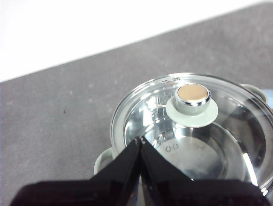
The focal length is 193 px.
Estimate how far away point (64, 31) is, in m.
0.675
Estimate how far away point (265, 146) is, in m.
0.261
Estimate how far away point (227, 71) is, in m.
0.600
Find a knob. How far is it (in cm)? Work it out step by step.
Position in the image: (193, 100)
Edges: (170, 117), (211, 97)
Size in pixels = √((211 − 170)² + (117 − 97)²) = 46 px
Real size ≈ 5.8 cm
Depth = focal length × real size ÷ size in pixels = 193 × 5.8 ÷ 46 = 24.3 cm
